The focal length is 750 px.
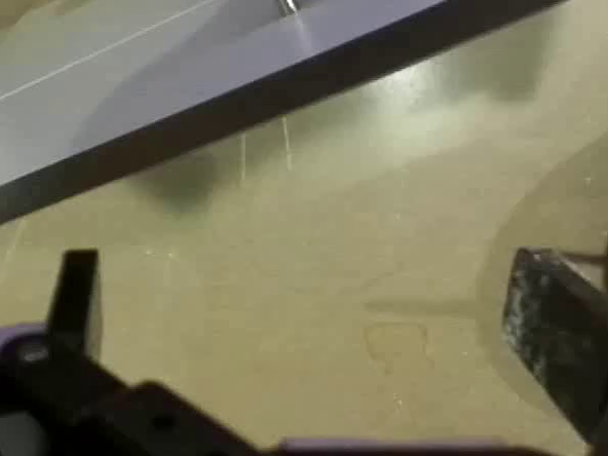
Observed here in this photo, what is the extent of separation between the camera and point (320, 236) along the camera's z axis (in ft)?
0.990

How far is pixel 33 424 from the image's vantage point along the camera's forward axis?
0.335ft

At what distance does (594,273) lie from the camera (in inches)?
12.56

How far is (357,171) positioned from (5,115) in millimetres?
251

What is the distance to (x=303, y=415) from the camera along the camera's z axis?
0.359 metres

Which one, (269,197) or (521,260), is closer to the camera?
(521,260)

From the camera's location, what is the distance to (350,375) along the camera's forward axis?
346mm

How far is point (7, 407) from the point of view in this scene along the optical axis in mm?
105

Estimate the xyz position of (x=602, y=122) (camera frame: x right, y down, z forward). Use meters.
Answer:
(0.100, -0.037, 0.281)

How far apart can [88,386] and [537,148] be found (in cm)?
21.9

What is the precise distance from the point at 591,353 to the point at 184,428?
80 millimetres

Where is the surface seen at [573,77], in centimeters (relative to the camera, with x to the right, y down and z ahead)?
(8.8, -5.1, 27.0)

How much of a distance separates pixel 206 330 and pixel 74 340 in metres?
0.208

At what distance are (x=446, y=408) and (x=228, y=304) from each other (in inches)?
4.47

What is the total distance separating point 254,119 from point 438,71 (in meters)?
0.065

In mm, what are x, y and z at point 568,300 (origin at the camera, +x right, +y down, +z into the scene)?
(46, 13, 147)

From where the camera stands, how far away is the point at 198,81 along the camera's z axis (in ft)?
1.090

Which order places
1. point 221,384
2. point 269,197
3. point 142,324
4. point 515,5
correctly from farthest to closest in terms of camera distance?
point 221,384
point 142,324
point 269,197
point 515,5

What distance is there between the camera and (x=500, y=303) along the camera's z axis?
32.6cm

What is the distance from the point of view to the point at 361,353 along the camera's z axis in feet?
1.109

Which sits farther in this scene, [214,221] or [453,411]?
[453,411]

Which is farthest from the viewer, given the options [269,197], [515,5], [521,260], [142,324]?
[142,324]
